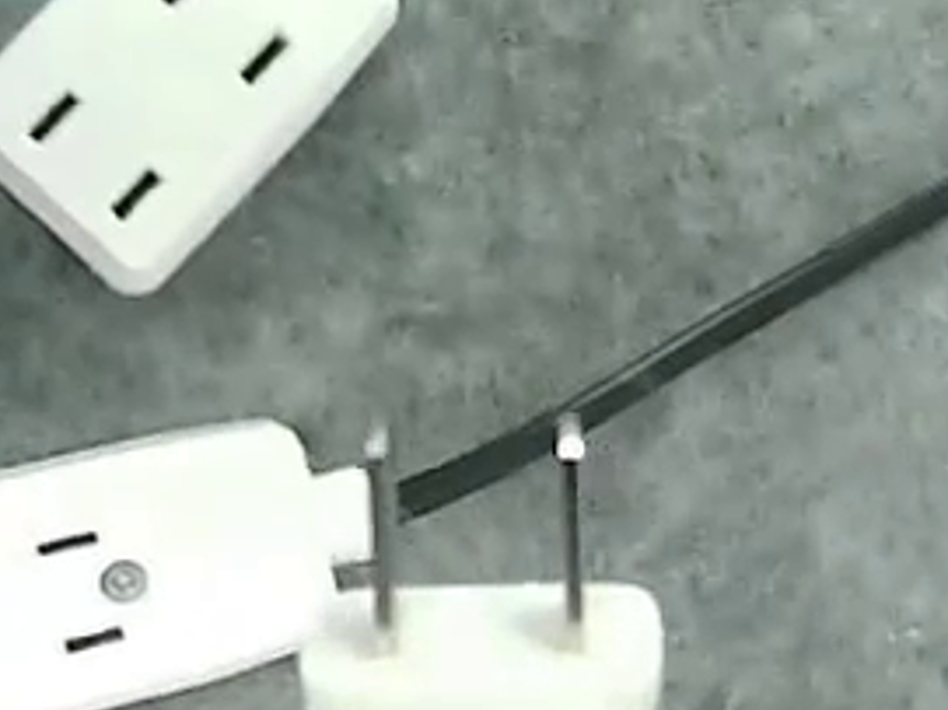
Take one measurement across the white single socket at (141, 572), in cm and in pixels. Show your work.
Physical size ≈ 3.1 cm
Edges: (109, 447), (174, 694)
Size in pixels = sqrt((174 - 109)^2 + (694 - 447)^2) = 255 px
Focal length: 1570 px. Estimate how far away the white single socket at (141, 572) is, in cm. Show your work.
Distance = focal length * physical size / size in pixels = 1570 * 3.1 / 255 = 19.1 cm
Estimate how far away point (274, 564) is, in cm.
19.3
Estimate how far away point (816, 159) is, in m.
0.217
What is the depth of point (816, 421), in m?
0.223
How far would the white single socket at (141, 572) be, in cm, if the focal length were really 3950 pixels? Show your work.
Distance = focal length * physical size / size in pixels = 3950 * 3.1 / 255 = 48.0 cm
